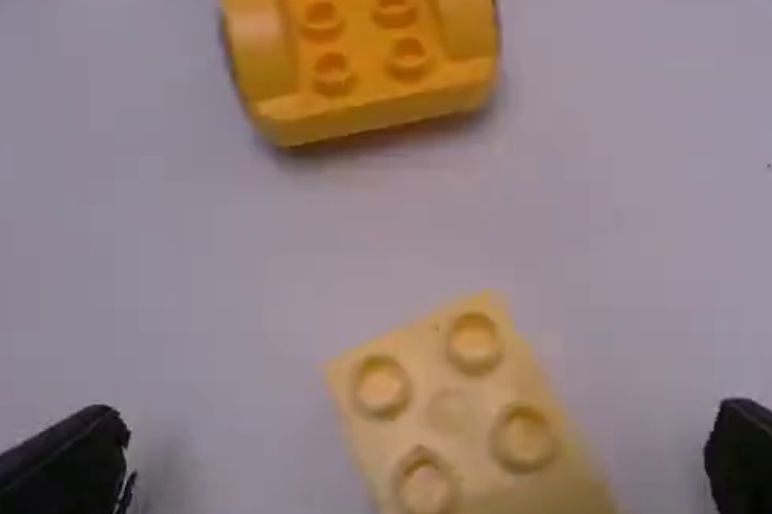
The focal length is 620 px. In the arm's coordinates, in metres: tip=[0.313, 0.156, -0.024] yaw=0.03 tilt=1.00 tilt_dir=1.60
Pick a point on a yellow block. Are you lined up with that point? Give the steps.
Yellow block: pixel (488, 494)
Going straight down, the gripper lands at: (420, 438)
Gap right in the picture: about 0.010 m
Gap up in the picture: about -0.008 m
Picture right, in the arm's axes = (cos(yaw), sin(yaw)) = (cos(0.03), sin(0.03)) = (1.000, 0.030)
Picture up, in the arm's axes = (-sin(yaw), cos(yaw)) = (-0.030, 1.000)
Move = gap right * picture right + gap up * picture up = 0.010 * (1.000, 0.030) + (-0.008) * (-0.030, 1.000) = (0.010, -0.008) m
New position = tip + move = (0.313, 0.156) + (0.010, -0.008) = (0.323, 0.148) m
Length of the move = sqrt(0.010^2 + (-0.008)^2) = 0.013 m
Lined up (within 0.02 m)? 0.013 < 0.02, so yes
